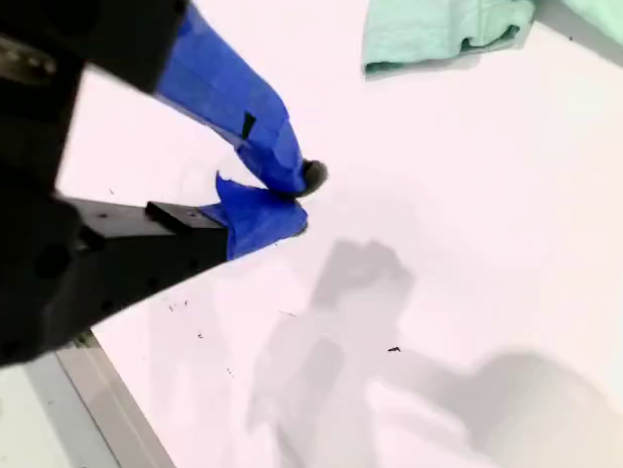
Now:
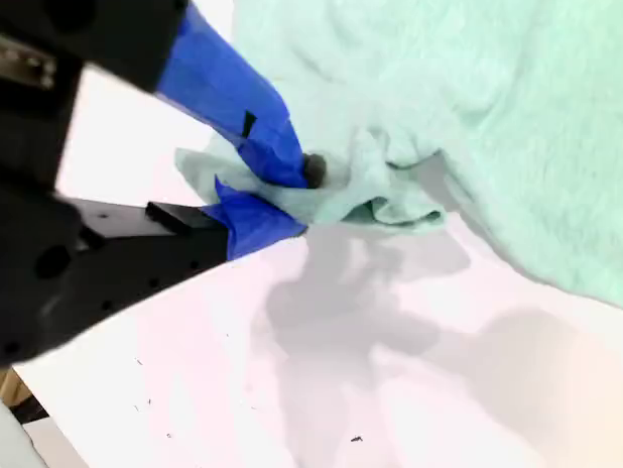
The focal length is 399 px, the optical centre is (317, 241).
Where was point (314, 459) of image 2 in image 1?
[348, 377]
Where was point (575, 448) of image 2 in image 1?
out of view
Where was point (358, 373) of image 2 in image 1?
[417, 290]
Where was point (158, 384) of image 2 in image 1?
[191, 295]
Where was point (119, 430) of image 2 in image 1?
[138, 338]
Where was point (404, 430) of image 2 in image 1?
[459, 350]
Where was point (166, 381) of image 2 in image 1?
[200, 292]
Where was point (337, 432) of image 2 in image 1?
[380, 350]
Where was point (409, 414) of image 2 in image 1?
[468, 333]
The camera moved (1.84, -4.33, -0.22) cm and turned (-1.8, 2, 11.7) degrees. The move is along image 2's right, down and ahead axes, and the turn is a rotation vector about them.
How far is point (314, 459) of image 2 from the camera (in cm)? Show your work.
Match in image 1: (348, 377)
Lens distortion: small
Corrected for the turn = (348, 377) rotated by (1.8, -2, -11.7) degrees = (359, 355)
Disparity in y = 355 − 459 = -104 px
Pixels from centre = 355 − 241 = 114 px
Depth = (focal length × move down − pixels from centre × move ahead) / disparity = (399 × (-4.33) − 114 × (-0.22)) / (-104) = (-1727.67 − (-25.08)) / (-104) = -1702.59 / (-104) = 16.4 cm
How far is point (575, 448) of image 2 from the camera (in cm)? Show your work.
Match in image 1: out of view, so can't triangulate
Depth by eye ≈ 10.7 cm
